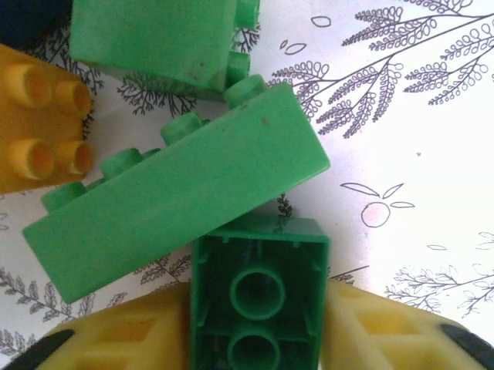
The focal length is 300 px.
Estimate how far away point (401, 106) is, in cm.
8.6
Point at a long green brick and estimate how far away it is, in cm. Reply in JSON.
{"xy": [170, 223], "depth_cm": 6.1}
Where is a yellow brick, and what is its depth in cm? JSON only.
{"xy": [38, 131], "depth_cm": 7.2}
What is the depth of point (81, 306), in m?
0.098
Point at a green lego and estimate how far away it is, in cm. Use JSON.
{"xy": [260, 296], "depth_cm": 8.0}
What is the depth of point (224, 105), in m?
0.089
